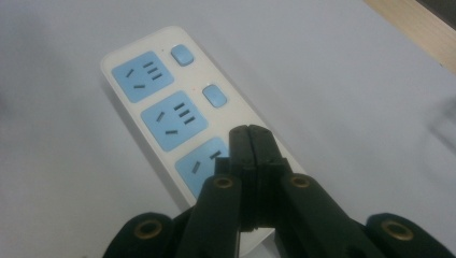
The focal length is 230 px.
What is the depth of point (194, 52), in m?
0.178
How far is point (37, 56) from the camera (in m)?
0.197
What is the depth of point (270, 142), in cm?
9.5
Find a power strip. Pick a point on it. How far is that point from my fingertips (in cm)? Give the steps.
Where the fingertips would meet: at (246, 142), depth ≈ 11.2 cm
Power strip: at (185, 105), depth ≈ 16.0 cm
Ahead = object depth - fingertip depth = 16.0 - 11.2 = 4.8 cm
Right of the fingertips ≈ -3.8 cm
Down from the fingertips ≈ -2.2 cm
Straight-line distance = √(ahead² + right² + down²) = √(4.8² + (-3.8)² + (-2.2)²) = 6.5 cm
